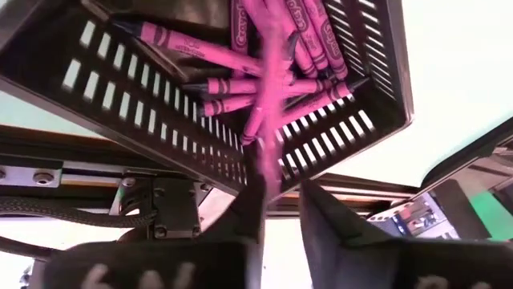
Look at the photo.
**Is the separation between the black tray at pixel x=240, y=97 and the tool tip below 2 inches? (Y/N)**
N

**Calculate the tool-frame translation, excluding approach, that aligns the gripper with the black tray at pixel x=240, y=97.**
left by 0.9 inches / up by 1.0 inches

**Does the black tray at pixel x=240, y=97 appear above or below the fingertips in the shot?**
above

